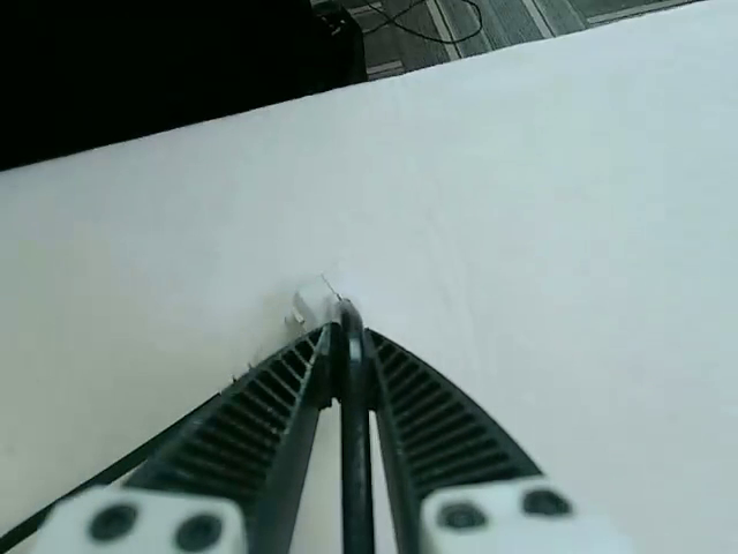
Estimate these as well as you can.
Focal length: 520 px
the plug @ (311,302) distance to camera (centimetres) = 23
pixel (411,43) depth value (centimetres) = 125
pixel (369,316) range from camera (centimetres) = 23
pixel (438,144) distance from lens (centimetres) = 27
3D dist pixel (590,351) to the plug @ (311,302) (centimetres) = 12
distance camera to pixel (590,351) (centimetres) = 21
